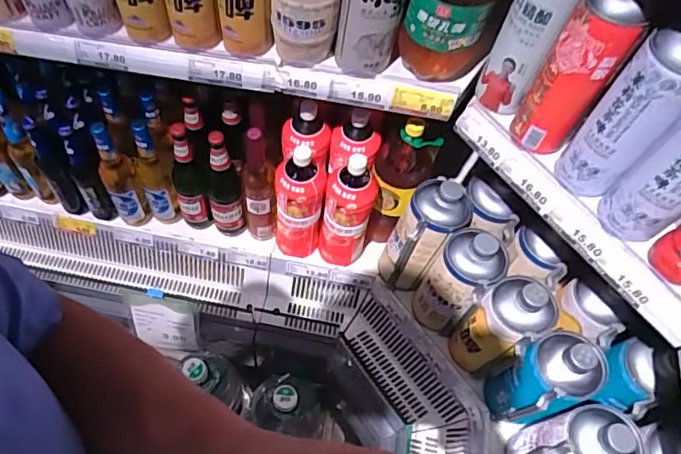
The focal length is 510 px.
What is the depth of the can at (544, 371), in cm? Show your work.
Edge pixels: (484, 401), (602, 352)
Physical size ≈ 20.8 cm
Size in the image = √((602 - 484)² + (401 - 352)²) = 128 px
Depth = focal length · physical size / size in the image = 510 · 20.8 / 128 = 82.9 cm
